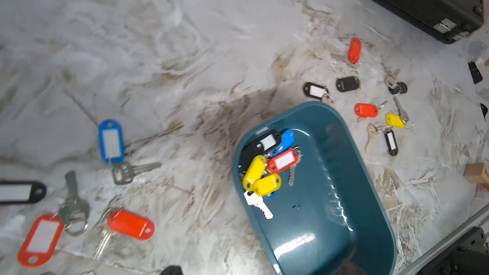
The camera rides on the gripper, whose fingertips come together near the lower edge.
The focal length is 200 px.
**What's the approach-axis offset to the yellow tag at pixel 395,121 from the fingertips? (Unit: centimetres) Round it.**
The yellow tag at pixel 395,121 is 31 centimetres ahead.

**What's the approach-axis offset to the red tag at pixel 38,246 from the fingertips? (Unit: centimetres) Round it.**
The red tag at pixel 38,246 is 7 centimetres ahead.

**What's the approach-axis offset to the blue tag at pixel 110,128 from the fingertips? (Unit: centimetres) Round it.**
The blue tag at pixel 110,128 is 16 centimetres ahead.

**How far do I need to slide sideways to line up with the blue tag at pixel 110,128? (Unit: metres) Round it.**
Best guess: 0.17 metres to the left.

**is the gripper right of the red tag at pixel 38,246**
Yes.

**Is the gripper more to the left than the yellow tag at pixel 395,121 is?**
Yes.

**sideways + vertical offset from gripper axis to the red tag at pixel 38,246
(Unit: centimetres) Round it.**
It's 21 centimetres to the left and 6 centimetres down in the gripper's frame.

